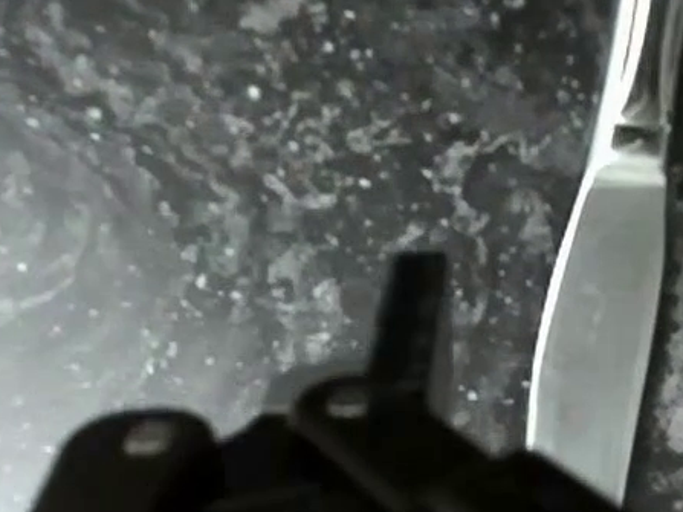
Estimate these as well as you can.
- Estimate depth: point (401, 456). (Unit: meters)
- About 0.108 m
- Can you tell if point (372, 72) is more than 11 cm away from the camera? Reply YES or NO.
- YES
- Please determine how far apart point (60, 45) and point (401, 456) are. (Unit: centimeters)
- About 11.1 cm
